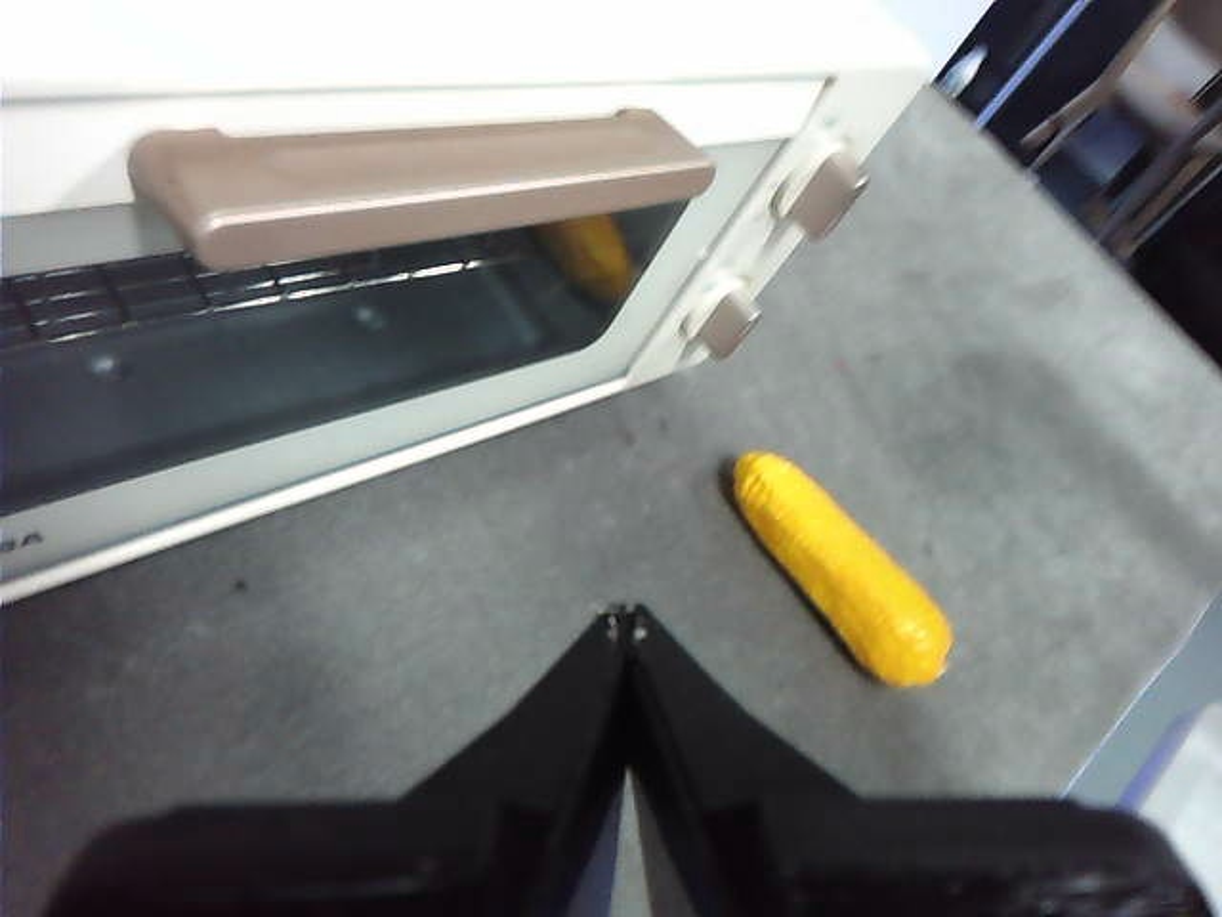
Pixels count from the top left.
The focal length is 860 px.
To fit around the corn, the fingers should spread 1.7 inches.
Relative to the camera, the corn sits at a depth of 15.8 inches.
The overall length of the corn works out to 5.4 inches.
